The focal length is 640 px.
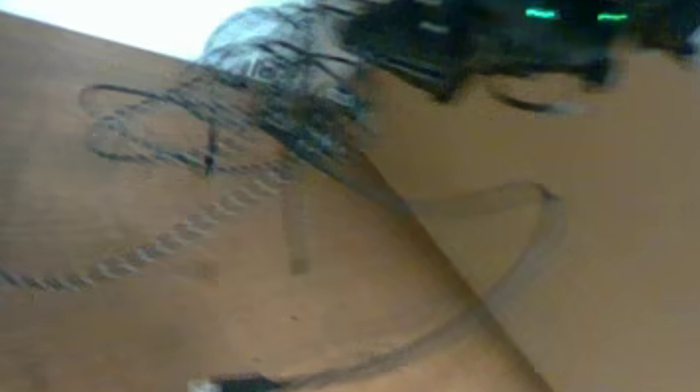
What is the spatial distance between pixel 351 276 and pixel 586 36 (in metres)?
0.345

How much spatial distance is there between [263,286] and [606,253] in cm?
56.3

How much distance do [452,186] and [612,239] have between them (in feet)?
0.774

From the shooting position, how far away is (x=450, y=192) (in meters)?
1.016

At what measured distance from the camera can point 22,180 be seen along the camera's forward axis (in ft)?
1.357

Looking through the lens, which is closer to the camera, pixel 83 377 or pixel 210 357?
pixel 83 377

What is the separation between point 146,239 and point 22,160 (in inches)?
4.14

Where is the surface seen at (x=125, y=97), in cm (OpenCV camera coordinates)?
(-21.4, -9.4, 59.5)

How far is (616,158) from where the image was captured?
3.004 feet

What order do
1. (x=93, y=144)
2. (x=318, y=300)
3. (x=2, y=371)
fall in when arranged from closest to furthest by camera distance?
1. (x=2, y=371)
2. (x=93, y=144)
3. (x=318, y=300)

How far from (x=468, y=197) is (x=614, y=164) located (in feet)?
0.675

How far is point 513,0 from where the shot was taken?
45.8 cm

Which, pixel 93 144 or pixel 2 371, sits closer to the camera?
pixel 2 371

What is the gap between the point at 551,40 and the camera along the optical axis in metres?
0.473

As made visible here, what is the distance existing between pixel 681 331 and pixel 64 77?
32.00 inches

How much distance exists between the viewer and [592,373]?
36.47 inches

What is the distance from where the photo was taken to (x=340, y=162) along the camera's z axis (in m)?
0.938

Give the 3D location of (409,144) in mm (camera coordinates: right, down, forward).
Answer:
(91, -81, 1044)

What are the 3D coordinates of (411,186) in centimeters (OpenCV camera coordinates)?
(9.4, -1.5, 104.4)

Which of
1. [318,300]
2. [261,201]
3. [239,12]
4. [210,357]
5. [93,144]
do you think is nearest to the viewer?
[210,357]

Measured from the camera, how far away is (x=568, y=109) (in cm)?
94.3

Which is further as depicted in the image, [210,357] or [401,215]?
[401,215]

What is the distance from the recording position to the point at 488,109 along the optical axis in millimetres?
993
